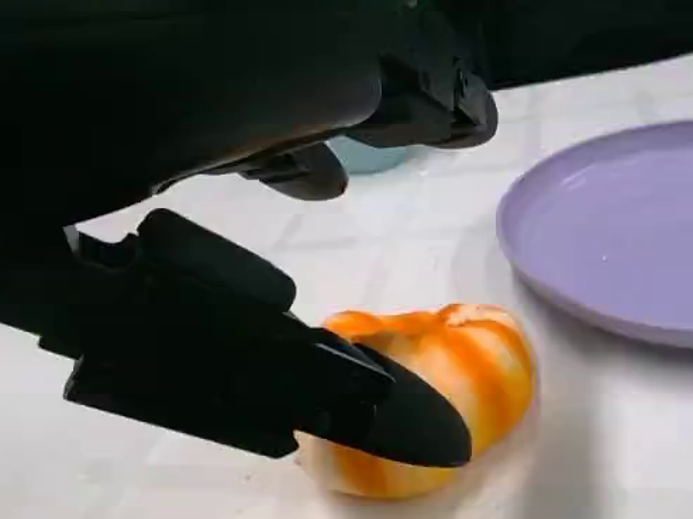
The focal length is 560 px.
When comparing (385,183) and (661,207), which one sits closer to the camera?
(661,207)

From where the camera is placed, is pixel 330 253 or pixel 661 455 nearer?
pixel 661 455

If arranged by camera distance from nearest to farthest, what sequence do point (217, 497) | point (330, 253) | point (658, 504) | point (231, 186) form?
point (658, 504) < point (217, 497) < point (330, 253) < point (231, 186)

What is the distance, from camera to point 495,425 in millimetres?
199

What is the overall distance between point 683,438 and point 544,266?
0.113 m

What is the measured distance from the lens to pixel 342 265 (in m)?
0.366

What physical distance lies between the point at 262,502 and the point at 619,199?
254mm

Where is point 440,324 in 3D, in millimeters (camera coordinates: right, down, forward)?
(39, 27, 226)

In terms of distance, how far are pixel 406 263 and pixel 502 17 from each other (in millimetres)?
715

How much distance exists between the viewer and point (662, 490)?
18.0cm

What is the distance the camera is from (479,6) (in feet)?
2.966

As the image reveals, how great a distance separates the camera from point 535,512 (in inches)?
7.48

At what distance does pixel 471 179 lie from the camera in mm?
410

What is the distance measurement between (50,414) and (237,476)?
147mm

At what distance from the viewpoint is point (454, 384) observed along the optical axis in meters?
0.197

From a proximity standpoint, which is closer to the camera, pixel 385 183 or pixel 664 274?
pixel 664 274

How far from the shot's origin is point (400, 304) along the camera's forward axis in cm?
31.1

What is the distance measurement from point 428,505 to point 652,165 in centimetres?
25.3

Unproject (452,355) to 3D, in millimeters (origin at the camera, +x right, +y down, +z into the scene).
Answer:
(40, 36, 206)

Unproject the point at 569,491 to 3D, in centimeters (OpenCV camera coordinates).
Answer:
(8.0, 8.4, 19.1)

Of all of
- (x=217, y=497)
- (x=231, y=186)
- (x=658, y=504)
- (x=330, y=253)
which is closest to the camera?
(x=658, y=504)

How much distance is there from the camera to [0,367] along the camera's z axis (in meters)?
0.395

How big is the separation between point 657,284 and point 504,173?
166mm
